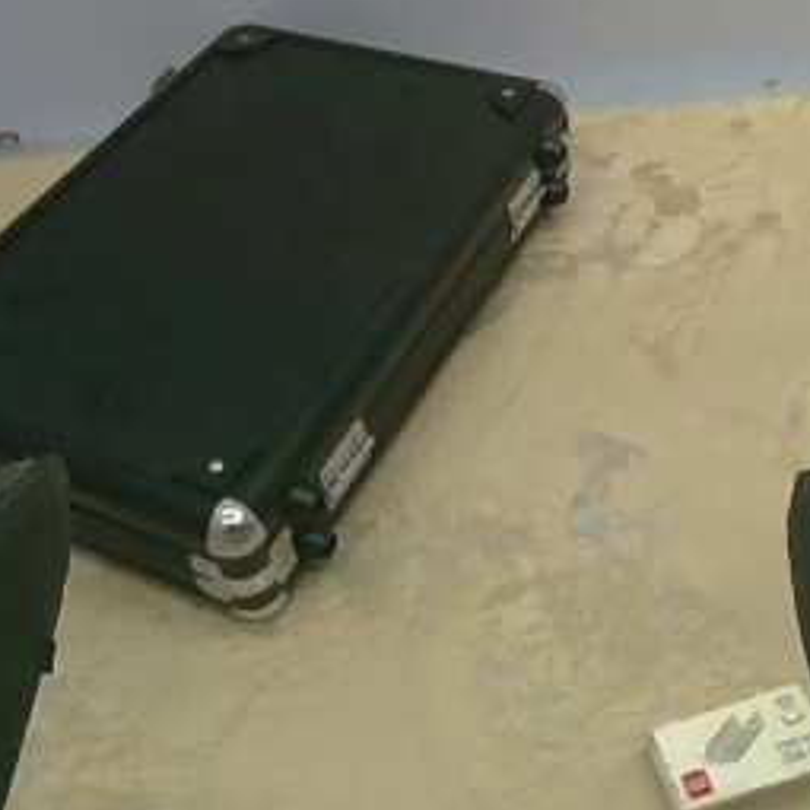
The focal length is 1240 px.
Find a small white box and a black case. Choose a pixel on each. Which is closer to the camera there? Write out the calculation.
Small white box: pixel (763, 741), depth ~ 40.5 cm
Black case: pixel (211, 325), depth ~ 50.6 cm
Depths: 40.5 < 50.6
Closer: small white box
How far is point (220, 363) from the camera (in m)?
0.489
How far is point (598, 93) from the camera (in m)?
0.710
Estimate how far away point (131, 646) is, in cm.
47.0
